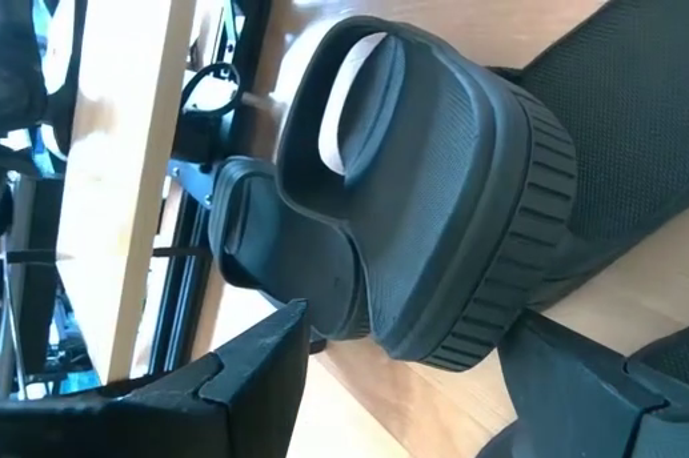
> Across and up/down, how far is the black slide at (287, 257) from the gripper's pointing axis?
The gripper should go 69 millimeters to the left and 61 millimeters down.
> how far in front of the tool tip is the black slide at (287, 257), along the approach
About 196 millimeters, forward only.
